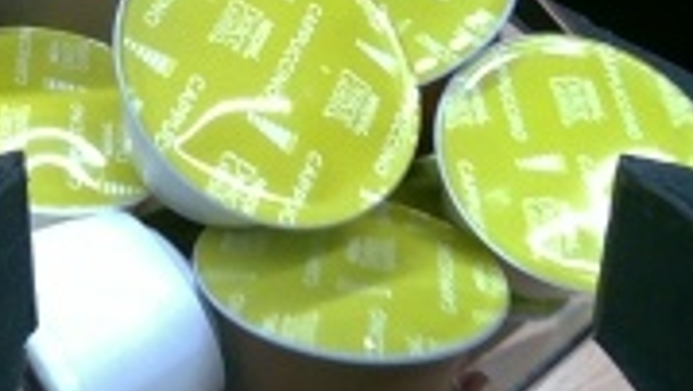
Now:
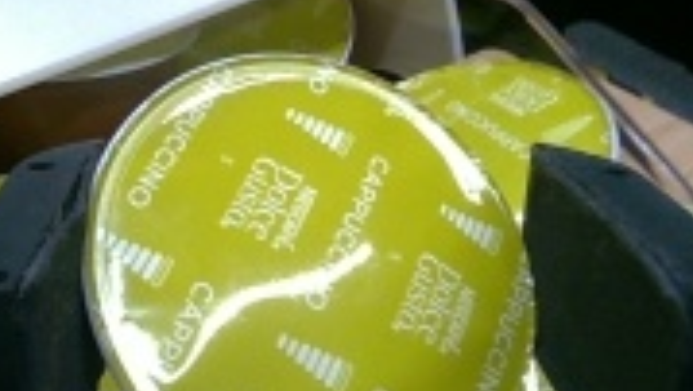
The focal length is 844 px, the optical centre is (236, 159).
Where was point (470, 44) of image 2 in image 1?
out of view
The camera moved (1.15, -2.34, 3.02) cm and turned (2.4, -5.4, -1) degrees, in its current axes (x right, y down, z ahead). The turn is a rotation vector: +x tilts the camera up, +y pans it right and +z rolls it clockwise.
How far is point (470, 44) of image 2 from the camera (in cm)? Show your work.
Match in image 1: out of view, so can't triangulate
Depth by eye ≈ 17.6 cm
